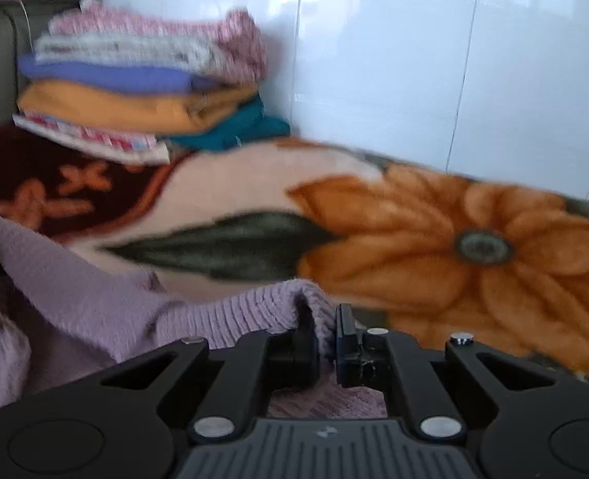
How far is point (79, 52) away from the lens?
21.89 inches

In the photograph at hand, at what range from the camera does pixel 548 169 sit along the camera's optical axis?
0.641 metres

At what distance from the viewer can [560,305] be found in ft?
1.117

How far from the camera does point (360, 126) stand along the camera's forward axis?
72.4 cm

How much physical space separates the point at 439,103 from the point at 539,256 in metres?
0.372

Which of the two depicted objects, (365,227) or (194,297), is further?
(365,227)

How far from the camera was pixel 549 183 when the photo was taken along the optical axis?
2.143 ft

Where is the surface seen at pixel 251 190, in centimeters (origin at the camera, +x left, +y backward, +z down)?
(5.9, -51.9, -6.7)

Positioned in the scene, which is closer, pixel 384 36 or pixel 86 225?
pixel 86 225

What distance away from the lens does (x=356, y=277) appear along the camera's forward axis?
0.389 meters

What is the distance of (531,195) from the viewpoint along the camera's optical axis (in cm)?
51.4

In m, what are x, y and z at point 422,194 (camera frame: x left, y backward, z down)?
(-0.179, -0.516, -0.063)

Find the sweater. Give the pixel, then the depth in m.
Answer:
(88,290), 0.150 m

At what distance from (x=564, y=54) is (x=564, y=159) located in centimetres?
21.5

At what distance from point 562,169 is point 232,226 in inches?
25.55

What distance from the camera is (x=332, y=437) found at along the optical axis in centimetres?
5.5

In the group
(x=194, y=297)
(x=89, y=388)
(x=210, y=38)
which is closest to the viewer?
(x=89, y=388)

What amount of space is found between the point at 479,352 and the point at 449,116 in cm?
68.3
